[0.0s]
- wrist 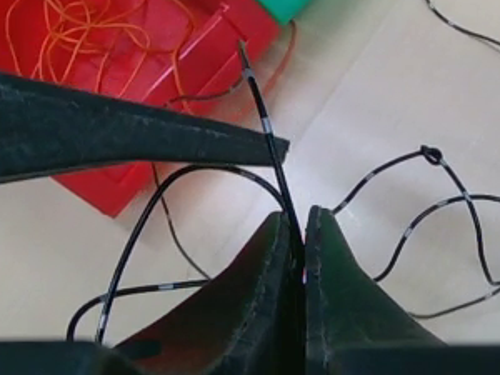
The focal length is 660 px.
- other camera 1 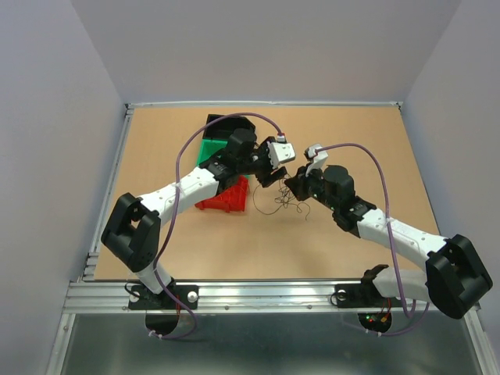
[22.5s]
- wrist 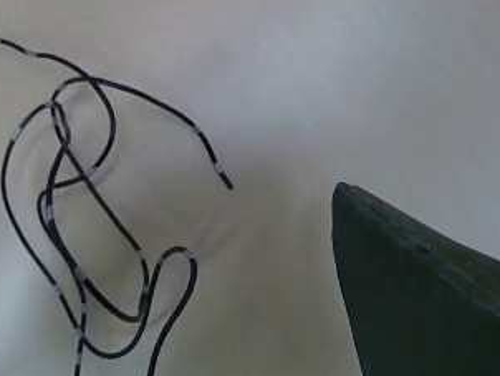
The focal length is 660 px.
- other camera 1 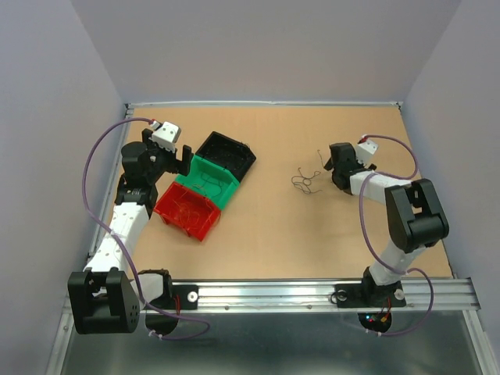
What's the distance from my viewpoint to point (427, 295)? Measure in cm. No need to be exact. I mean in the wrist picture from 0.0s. 28
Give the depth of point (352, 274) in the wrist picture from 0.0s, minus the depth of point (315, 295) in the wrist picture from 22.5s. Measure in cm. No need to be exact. -9
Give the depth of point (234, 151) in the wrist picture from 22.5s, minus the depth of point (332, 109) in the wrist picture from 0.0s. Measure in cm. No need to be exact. -13
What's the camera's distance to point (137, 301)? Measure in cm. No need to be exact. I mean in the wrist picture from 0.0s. 33
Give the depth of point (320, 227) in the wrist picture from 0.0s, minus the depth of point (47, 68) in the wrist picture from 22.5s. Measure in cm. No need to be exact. -6
